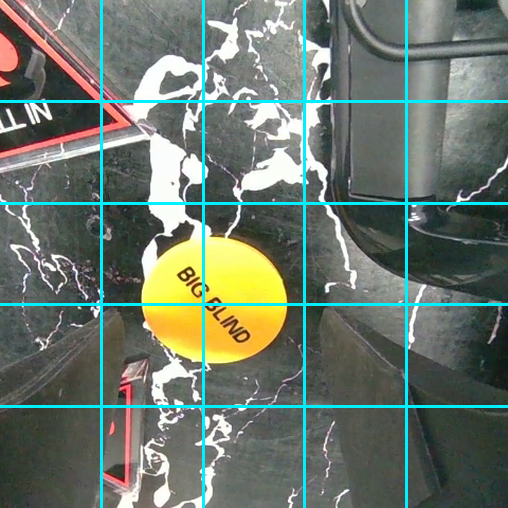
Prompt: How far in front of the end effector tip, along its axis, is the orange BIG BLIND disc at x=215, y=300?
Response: approximately 5 mm

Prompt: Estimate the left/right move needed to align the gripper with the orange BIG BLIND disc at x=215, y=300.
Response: 3 mm left

